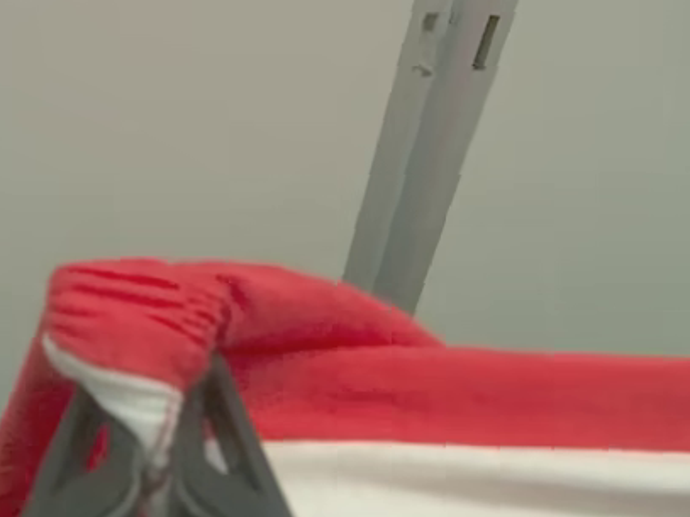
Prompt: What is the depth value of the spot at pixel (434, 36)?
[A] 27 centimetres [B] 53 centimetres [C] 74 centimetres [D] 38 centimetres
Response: [B] 53 centimetres

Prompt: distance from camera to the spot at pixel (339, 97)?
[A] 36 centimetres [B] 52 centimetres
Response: [B] 52 centimetres

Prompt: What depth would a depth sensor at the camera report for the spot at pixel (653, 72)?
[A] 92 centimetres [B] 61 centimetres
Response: [B] 61 centimetres

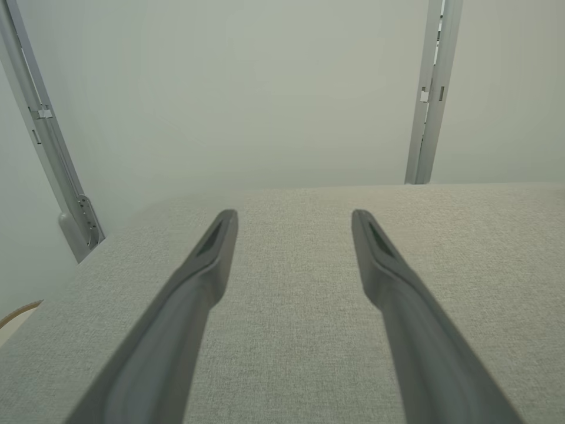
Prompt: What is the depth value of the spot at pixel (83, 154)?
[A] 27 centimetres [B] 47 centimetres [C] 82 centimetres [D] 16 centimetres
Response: [C] 82 centimetres

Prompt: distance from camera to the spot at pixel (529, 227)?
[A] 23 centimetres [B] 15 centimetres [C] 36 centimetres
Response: [C] 36 centimetres

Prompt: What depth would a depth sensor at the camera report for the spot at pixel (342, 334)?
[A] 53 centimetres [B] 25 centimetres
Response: [B] 25 centimetres

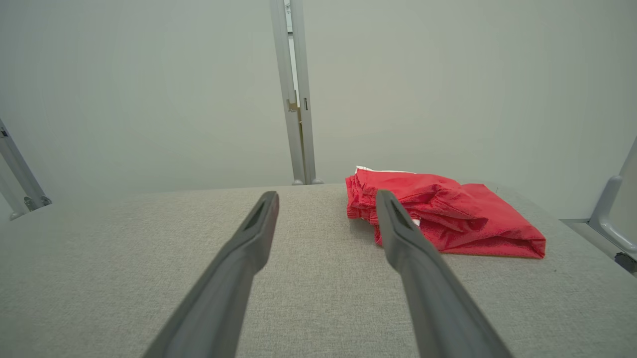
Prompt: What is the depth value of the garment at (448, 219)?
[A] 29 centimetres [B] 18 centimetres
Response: [A] 29 centimetres

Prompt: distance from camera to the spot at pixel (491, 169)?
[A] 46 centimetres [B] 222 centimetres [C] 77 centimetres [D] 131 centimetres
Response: [C] 77 centimetres

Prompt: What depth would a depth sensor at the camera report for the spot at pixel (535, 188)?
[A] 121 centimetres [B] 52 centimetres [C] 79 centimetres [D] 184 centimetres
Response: [C] 79 centimetres

